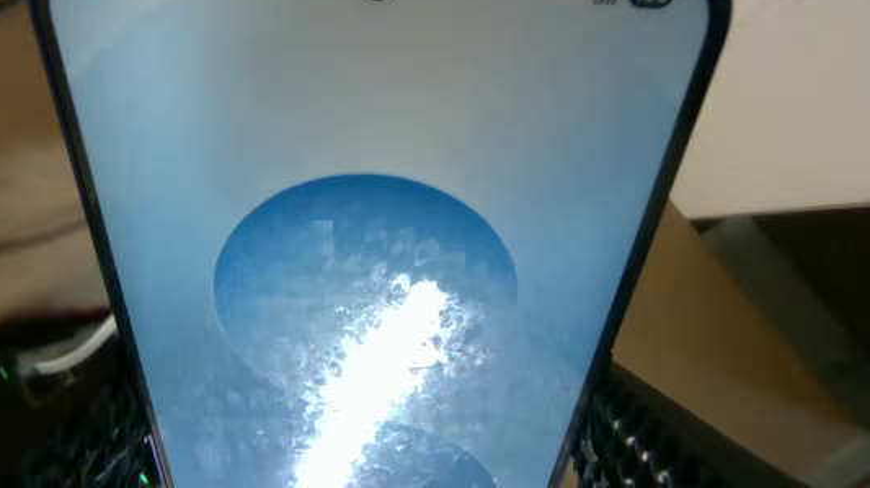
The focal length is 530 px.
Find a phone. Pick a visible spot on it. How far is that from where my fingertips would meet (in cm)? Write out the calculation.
Where the fingertips would meet: pixel (359, 382), depth ≈ 9.5 cm
Phone: pixel (377, 106), depth ≈ 6.4 cm
Ahead = object depth - fingertip depth = 6.4 - 9.5 = -3.1 cm
Right of the fingertips ≈ 0.3 cm
Down from the fingertips ≈ -4.4 cm
Straight-line distance = sqrt(ahead^2 + right^2 + down^2) = sqrt((-3.1)^2 + 0.3^2 + (-4.4)^2) = 5.4 cm
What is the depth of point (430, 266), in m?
0.074
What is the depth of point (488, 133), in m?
0.065
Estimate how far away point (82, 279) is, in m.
0.493
